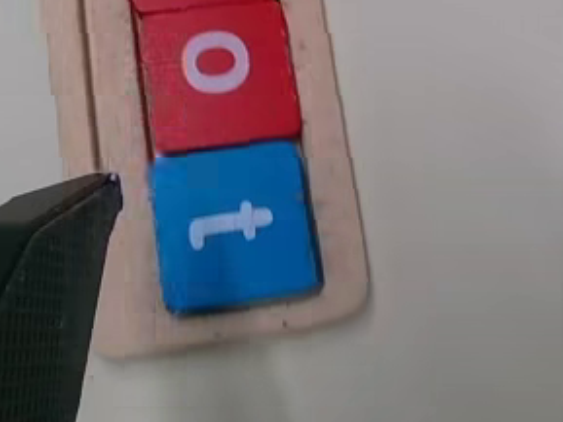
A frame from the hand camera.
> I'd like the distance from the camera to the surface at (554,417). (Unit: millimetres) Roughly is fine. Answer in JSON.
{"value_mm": 148}
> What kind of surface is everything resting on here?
Everything is resting on a plain, pale, whitish surface.
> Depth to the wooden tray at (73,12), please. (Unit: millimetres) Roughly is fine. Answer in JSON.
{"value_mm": 150}
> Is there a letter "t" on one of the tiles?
Yes, one of the tiles has a letter "t" on it.
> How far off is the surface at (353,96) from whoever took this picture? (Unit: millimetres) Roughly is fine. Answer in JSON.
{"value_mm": 151}
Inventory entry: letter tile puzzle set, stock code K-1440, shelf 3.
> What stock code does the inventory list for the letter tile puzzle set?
The stock code listed is K-1440.
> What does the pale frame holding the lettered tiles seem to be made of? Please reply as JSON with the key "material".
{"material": "wood"}
